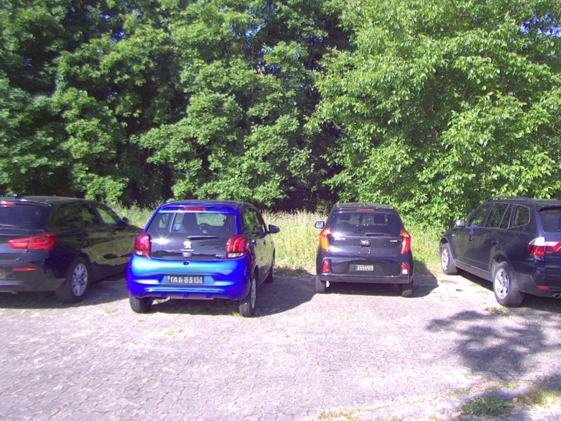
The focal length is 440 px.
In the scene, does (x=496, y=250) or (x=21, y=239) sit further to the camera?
(x=496, y=250)

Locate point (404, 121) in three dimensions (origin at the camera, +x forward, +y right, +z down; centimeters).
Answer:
(1700, 491, -338)

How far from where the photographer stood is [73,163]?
18.9 metres

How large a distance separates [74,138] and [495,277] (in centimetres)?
1732

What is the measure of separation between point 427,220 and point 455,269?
6.16 meters

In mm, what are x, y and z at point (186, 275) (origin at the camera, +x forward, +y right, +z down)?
(5676, -1164, 796)

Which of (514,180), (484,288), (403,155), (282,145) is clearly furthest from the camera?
(282,145)

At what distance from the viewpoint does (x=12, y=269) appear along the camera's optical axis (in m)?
5.79

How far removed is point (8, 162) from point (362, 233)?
53.1 ft

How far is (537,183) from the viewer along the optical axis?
515 inches

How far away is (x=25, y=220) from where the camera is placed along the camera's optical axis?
6.06 meters

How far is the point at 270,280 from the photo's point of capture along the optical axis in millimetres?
8013

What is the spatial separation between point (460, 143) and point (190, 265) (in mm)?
9576

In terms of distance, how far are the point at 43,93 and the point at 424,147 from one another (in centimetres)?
1527

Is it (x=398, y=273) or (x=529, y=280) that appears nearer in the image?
(x=529, y=280)

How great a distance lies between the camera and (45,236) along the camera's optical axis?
6.02m

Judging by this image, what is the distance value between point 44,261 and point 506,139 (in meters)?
12.9

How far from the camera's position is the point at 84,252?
22.4 ft

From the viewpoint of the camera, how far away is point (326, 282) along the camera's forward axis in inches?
303

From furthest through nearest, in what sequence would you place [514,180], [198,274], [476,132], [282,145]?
[282,145], [514,180], [476,132], [198,274]

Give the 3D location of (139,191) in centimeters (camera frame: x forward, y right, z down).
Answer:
(2460, -758, -102)

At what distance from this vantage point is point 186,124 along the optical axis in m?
19.5

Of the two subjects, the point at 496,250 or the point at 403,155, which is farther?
the point at 403,155
